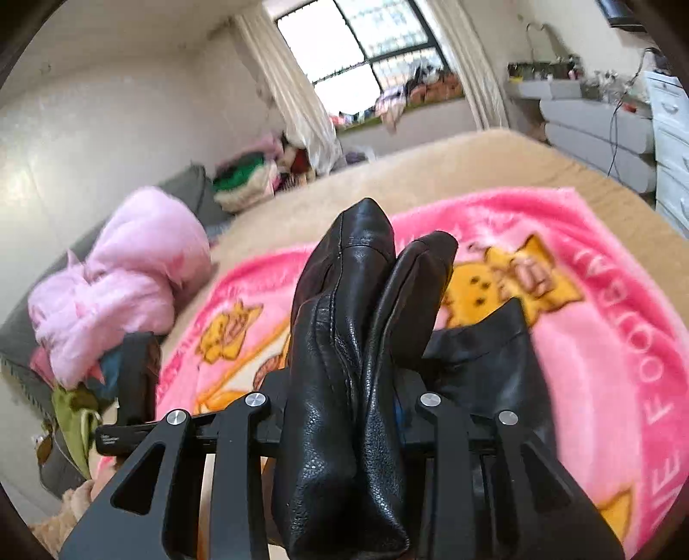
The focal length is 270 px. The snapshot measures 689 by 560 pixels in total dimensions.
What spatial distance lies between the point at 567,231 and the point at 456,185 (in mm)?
439

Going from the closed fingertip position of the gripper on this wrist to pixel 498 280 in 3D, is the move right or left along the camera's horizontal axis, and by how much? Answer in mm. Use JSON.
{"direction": "right", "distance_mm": 222}

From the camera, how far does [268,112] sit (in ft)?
7.571

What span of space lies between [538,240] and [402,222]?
0.322m

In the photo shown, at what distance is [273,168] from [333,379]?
7.093 ft

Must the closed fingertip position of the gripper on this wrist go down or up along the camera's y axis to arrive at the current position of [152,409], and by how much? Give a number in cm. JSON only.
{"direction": "down", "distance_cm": 7.1}

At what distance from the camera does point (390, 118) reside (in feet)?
7.211

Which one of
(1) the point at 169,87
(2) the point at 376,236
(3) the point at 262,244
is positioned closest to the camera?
(2) the point at 376,236

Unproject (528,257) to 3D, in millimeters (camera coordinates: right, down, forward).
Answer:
(284, -39, 330)

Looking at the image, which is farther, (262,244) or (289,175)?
(289,175)

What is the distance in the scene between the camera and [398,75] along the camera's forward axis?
7.851ft

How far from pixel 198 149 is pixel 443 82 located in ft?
8.368

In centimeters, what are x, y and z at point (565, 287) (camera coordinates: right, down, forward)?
(28.9, 0.6, 25.2)

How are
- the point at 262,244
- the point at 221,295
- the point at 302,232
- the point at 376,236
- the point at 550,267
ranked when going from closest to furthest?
the point at 376,236
the point at 550,267
the point at 221,295
the point at 302,232
the point at 262,244

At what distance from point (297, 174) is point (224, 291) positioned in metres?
1.706

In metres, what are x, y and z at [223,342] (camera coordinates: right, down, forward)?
(-0.263, 0.131, 0.533)

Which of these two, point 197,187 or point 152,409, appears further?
point 197,187

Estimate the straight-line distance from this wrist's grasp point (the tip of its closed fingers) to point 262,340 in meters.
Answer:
0.389

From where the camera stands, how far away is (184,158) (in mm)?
2060

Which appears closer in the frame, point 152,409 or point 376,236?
point 376,236

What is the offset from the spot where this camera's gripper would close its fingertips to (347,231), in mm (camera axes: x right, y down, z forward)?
(2, -63, 6)

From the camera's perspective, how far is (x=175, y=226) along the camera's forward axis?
0.805m

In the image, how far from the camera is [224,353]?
0.496 m

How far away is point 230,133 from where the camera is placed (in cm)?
252.7

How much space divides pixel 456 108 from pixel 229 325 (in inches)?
102.85

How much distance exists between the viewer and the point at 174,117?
76.08 inches

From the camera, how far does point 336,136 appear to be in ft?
7.919
